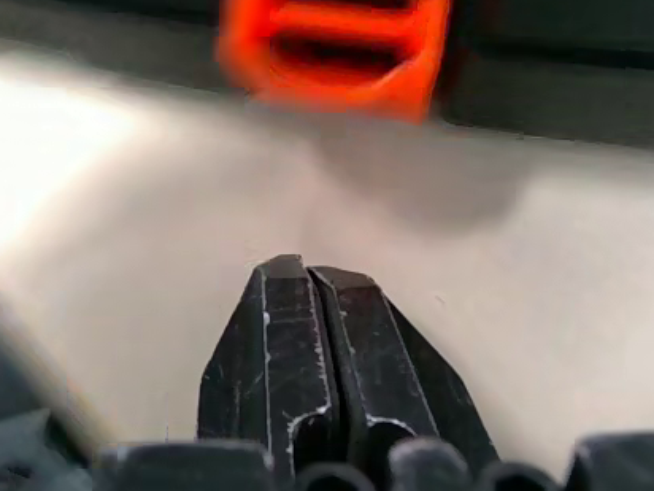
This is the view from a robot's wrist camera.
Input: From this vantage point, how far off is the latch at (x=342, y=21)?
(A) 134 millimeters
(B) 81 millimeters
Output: (B)
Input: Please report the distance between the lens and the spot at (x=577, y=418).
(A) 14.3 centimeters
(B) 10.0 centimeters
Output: (B)
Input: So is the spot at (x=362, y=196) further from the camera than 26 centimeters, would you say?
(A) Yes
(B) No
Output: (B)
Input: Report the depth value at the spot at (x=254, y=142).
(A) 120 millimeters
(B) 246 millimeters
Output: (A)
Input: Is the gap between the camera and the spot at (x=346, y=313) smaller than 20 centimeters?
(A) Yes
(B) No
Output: (A)
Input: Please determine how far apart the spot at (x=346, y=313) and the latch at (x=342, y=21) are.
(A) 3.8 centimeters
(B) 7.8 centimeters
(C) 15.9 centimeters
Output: (A)
